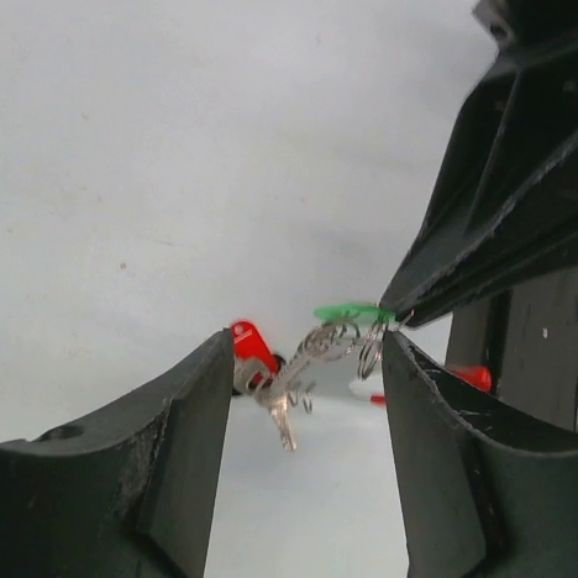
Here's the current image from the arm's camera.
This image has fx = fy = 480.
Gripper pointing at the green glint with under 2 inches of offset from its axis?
yep

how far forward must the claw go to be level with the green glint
0.5 inches

